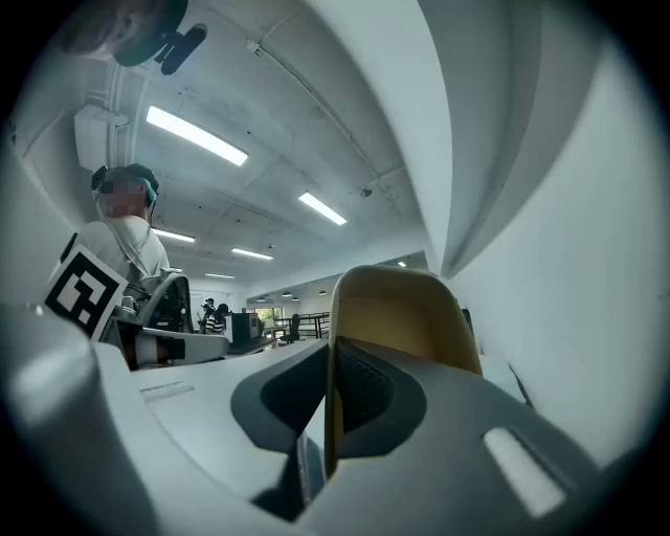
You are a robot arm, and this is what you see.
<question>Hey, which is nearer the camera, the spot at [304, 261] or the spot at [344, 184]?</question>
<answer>spot at [344, 184]</answer>
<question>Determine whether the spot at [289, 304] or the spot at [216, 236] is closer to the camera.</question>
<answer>spot at [216, 236]</answer>
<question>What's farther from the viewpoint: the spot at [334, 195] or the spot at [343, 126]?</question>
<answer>spot at [334, 195]</answer>
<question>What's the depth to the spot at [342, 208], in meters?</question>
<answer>3.28</answer>
